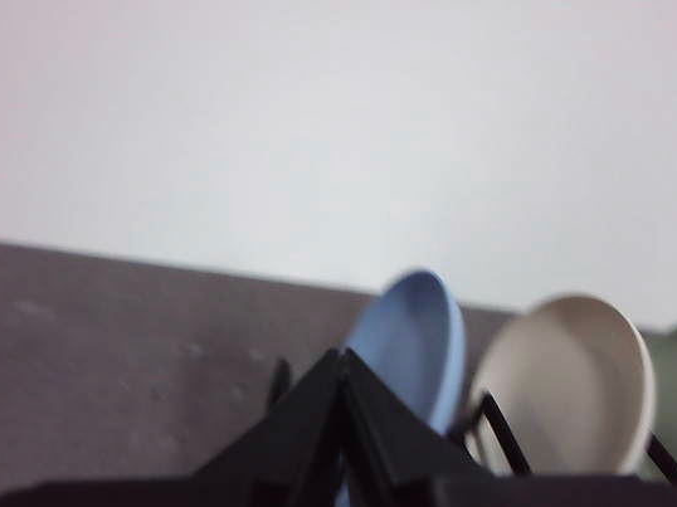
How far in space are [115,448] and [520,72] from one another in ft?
2.096

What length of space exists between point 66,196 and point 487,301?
610 mm

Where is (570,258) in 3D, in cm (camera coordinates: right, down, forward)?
(35.1, 0.8, 86.6)

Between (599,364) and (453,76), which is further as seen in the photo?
(453,76)

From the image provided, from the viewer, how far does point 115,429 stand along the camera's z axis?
490 mm

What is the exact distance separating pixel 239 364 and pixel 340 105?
13.67 inches

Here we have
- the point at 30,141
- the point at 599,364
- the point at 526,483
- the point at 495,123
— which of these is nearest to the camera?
the point at 526,483

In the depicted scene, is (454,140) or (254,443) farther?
(454,140)

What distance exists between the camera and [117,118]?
2.287ft

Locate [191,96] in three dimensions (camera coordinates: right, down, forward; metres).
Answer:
(-0.179, -0.192, 0.700)

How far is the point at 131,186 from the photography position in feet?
2.404

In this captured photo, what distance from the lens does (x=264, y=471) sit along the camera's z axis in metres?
0.080

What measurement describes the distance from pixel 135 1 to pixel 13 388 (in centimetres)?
43.3

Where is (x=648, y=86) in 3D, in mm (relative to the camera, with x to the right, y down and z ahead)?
(419, -227, 777)

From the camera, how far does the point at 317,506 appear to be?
0.096 metres

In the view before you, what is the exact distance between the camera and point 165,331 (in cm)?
63.7

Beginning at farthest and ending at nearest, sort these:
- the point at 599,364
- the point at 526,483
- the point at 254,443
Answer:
the point at 599,364, the point at 254,443, the point at 526,483

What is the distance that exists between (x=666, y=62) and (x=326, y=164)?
474 mm

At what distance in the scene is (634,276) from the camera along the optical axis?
89.5cm

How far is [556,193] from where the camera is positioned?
82.0 centimetres

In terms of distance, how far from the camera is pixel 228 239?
78.0cm

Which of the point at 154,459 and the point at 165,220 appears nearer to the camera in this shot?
the point at 154,459

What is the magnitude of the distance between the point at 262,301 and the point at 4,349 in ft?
0.962
